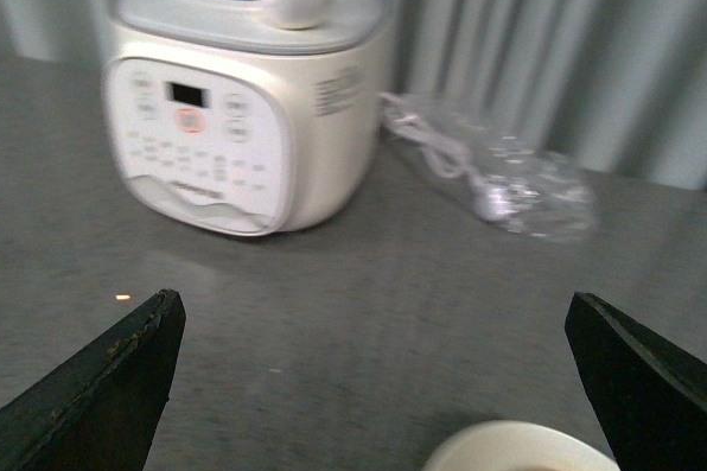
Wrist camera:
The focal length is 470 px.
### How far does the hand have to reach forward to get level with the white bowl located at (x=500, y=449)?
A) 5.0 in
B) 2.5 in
B)

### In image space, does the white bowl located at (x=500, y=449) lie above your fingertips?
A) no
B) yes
A)

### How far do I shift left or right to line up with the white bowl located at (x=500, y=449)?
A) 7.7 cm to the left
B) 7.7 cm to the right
B)

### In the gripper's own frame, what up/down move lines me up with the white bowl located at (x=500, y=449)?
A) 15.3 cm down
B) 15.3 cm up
A)

